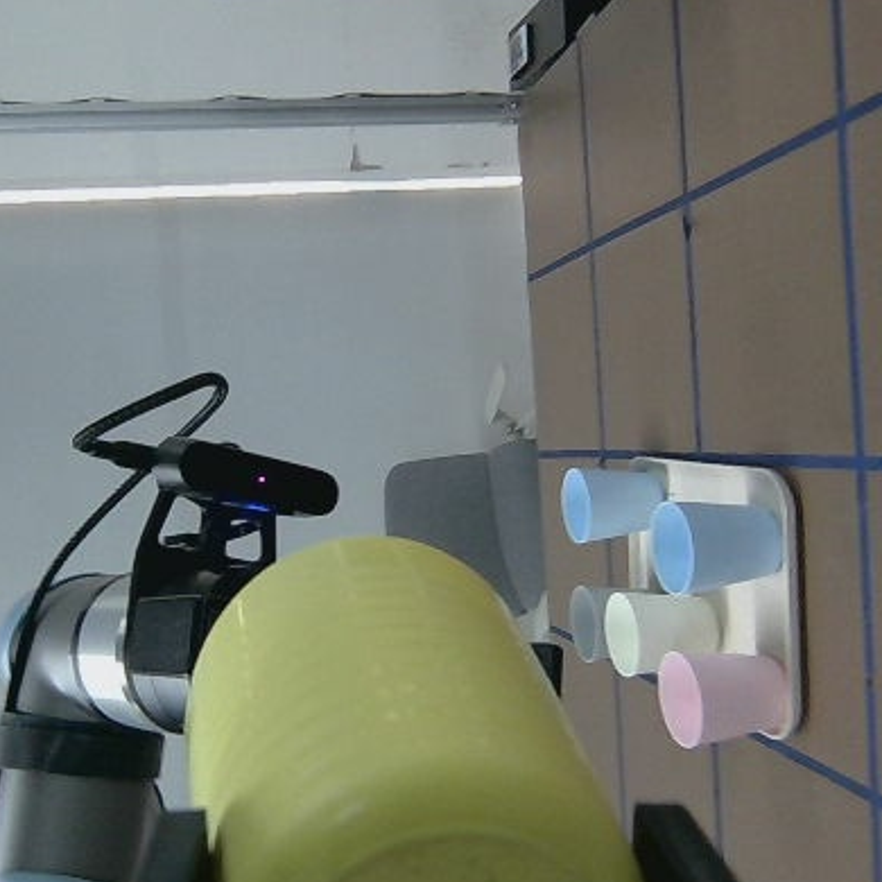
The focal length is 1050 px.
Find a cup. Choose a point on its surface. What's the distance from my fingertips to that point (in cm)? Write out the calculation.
Where the fingertips would meet: at (421, 860), depth ≈ 16.0 cm
Cup: at (708, 548), depth ≈ 81.4 cm
Forward = object depth - fingertip depth = 81.4 - 16.0 = 65.4 cm
Right of the fingertips ≈ 27.1 cm
Down from the fingertips ≈ -0.6 cm
Straight-line distance = sqrt(forward^2 + right^2 + down^2) = sqrt(65.4^2 + 27.1^2 + (-0.6)^2) = 70.8 cm
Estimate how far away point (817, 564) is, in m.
0.796
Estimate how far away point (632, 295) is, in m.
1.095
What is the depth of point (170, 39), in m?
2.411
